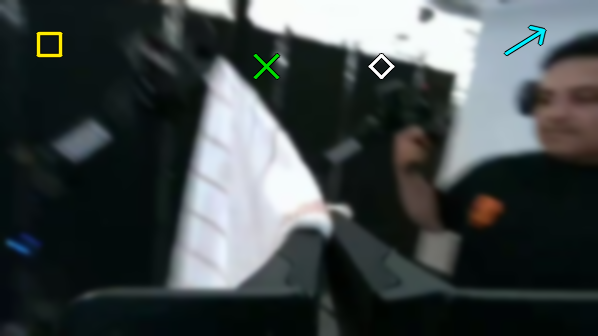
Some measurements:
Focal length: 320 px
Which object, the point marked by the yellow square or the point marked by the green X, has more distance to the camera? The point marked by the green X
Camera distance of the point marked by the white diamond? 141cm
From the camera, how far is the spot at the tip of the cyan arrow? 213cm
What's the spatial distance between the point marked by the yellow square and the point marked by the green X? 63cm
